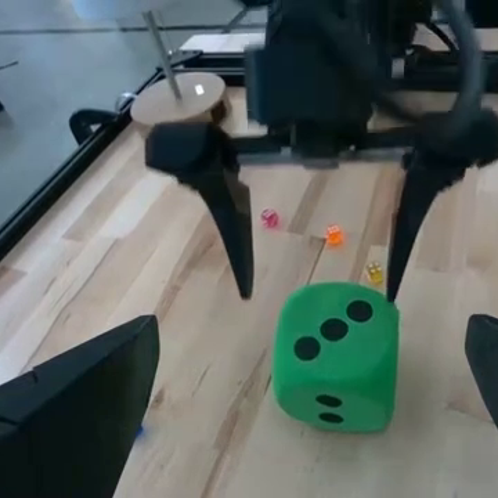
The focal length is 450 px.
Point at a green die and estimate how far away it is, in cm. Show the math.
Location: (340, 318)
Opposite edges: (330, 429), (340, 282)
Span in pixels = sqrt((340 - 330)^2 + (429 - 282)^2) = 147 px
Physical span: about 10.1 cm
Distance from the camera = focal length * physical span / span in pixels = 450 * 10.1 / 147 = 30.9 cm
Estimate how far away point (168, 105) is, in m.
0.62
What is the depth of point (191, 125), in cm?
24.4
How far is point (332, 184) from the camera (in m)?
0.50
